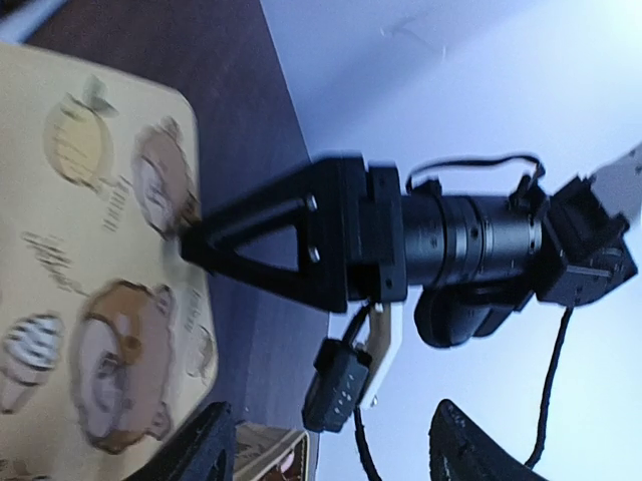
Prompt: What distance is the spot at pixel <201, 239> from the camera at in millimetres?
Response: It's 144 millimeters away.

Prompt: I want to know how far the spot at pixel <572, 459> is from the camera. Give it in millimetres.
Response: It's roughly 512 millimeters from the lens.

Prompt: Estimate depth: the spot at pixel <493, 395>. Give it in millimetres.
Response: Estimated at 623 millimeters.

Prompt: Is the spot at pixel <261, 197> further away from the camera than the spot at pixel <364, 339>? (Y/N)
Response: N

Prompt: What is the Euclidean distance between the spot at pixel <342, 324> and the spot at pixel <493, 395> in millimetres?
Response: Somewhere around 377 millimeters.

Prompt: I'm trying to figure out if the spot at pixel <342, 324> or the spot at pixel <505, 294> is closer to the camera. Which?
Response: the spot at pixel <505, 294>

